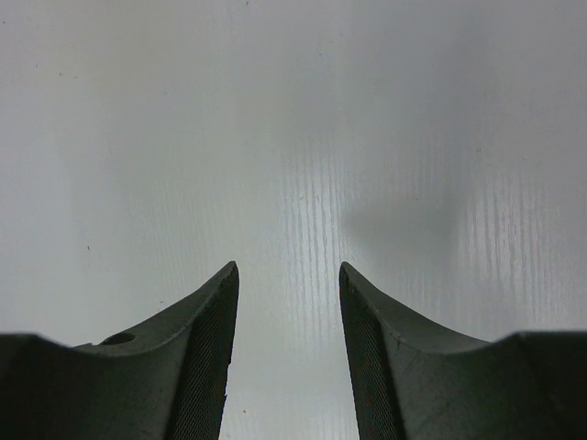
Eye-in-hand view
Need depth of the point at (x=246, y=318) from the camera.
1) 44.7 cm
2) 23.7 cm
2)
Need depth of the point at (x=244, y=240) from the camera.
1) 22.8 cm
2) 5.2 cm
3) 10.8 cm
1)
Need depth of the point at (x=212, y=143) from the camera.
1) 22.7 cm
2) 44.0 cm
1)
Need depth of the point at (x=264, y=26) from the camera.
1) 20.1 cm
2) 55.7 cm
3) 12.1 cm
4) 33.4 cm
1)
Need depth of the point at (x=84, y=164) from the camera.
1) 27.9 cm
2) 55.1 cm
1)
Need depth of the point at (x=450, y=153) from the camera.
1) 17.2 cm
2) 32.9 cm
1)
